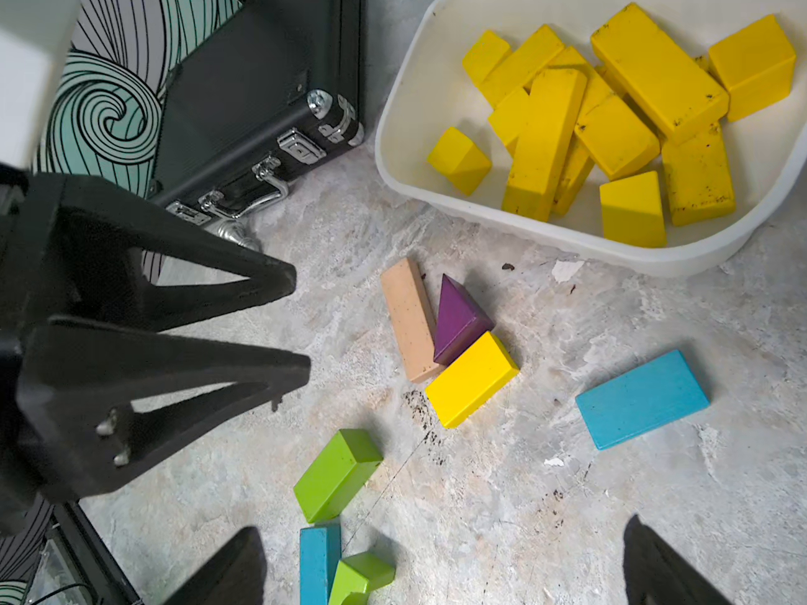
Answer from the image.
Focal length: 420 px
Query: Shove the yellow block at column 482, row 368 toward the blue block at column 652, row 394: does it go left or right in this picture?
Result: Right.
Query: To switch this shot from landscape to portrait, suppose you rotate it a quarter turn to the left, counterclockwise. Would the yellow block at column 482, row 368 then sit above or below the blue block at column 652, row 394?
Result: Below.
